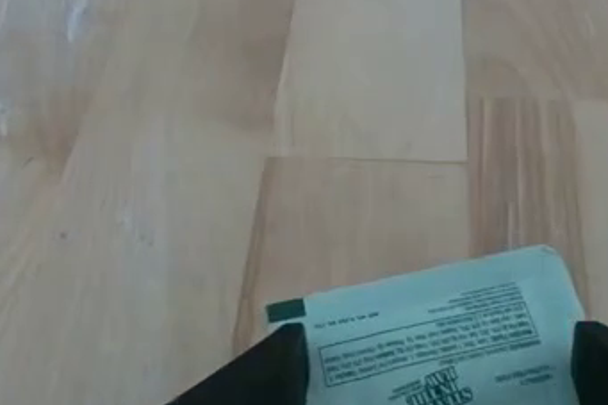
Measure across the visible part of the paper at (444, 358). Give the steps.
Actual size ≈ 4.5 cm
Endpoints: (310, 387), (571, 331)
Size in pixels = sqrt((571 - 310)^2 + (387 - 331)^2) = 267 px
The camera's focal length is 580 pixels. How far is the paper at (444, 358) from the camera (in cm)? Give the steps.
Depth = focal length * actual size / size in pixels = 580 * 4.5 / 267 = 9.8 cm
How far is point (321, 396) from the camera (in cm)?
9.2
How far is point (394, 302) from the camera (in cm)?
10.0
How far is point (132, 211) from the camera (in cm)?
10.8
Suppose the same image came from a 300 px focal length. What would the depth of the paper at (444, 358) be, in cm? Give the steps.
Depth = focal length * actual size / size in pixels = 300 * 4.5 / 267 = 5.1 cm
